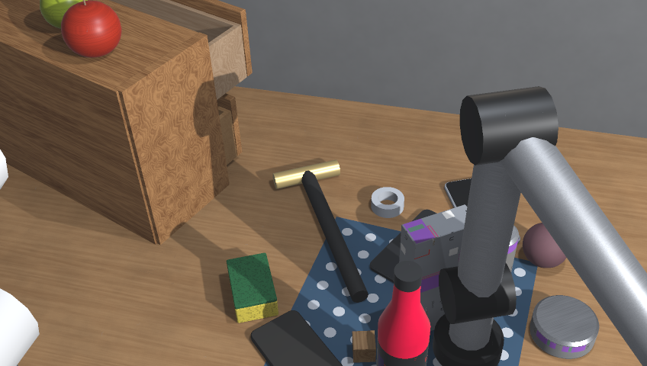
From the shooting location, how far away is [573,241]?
0.697 metres

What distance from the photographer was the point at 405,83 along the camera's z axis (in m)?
1.406

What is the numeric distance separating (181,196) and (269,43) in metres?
0.415

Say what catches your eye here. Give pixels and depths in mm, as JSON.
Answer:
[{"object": "can", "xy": [564, 326], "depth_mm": 972}, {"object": "block", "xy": [364, 346], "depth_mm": 964}]

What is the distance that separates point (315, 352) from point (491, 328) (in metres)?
0.233

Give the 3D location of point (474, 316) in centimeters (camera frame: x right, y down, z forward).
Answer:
(18.1, 16.0, 88.7)

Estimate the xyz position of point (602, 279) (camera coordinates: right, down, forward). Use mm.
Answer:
(259, 90, 690)

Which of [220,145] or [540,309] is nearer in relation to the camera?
[540,309]

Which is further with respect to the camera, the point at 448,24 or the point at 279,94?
the point at 279,94

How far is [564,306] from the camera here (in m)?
0.997

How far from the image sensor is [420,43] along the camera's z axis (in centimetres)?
134.2

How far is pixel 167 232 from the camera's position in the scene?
1153 mm

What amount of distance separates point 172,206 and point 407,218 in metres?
0.367

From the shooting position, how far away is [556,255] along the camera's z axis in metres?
1.051

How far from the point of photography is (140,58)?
40.14 inches

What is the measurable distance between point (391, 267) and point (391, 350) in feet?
0.844

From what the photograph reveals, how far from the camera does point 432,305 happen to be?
977mm

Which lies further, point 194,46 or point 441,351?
point 194,46
